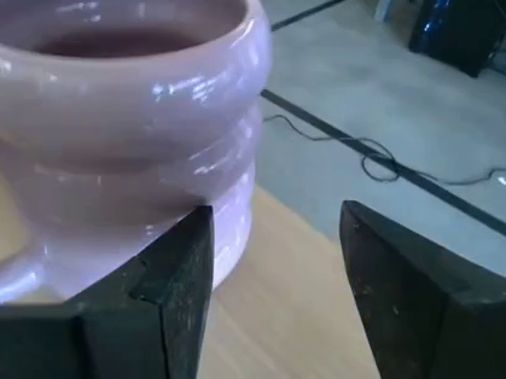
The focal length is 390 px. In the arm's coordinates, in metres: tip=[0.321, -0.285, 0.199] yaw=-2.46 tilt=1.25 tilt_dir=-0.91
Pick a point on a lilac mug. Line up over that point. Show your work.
Lilac mug: at (108, 125)
Going straight down, the gripper lands at: (256, 329)
Offset right in the picture ≈ -0.038 m
Offset up in the picture ≈ -0.006 m, ignoring height (the point only appears above the landing spot because of the viewpoint)
Picture right, in the arm's axes = (cos(yaw), sin(yaw)) = (cos(-2.46), sin(-2.46)) = (-0.777, -0.630)
Picture up, in the arm's axes = (-sin(yaw), cos(yaw)) = (0.630, -0.777)
Move = offset right × picture right + offset up × picture up = -0.038 × (-0.777, -0.630) + (-0.006) × (0.630, -0.777) = (0.026, 0.029) m
Target = tip + move = (0.321, -0.285) + (0.026, 0.029) = (0.347, -0.256) m
Length of the move = √(0.026² + 0.029²) = 0.039 m
Already lined up (within 0.02 m)? 0.039 ≥ 0.02, so no
